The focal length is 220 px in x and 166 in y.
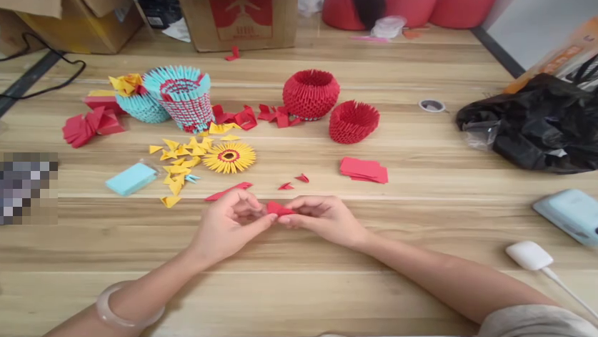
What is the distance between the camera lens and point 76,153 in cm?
38.7

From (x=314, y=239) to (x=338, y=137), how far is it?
24.1 centimetres

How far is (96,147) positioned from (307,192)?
1.289 ft

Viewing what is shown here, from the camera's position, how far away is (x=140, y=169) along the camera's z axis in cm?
35.5

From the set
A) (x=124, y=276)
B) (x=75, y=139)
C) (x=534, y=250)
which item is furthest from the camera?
(x=75, y=139)

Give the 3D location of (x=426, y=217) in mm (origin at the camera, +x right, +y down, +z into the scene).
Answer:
(199, 103, 345)

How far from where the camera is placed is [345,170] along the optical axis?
15.42 inches

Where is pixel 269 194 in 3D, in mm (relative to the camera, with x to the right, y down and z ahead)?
(-48, 57, 353)

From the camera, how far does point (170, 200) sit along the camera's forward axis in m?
0.328

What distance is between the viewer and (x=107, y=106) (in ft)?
1.424

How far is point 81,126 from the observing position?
404 millimetres

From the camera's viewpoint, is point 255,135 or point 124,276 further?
point 255,135

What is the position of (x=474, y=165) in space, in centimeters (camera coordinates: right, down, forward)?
(32.1, -0.3, 42.8)

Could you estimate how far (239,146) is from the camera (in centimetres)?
39.9

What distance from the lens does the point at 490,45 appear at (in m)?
0.746

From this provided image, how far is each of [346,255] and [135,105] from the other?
1.559ft

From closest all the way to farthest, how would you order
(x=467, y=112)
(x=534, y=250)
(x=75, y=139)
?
1. (x=534, y=250)
2. (x=75, y=139)
3. (x=467, y=112)

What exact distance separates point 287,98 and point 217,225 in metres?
0.331

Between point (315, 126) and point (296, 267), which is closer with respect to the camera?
point (296, 267)

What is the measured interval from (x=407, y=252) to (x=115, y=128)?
0.550 meters

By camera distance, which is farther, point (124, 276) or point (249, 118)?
point (249, 118)

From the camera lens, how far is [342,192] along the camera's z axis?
365 millimetres

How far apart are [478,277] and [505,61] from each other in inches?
31.28
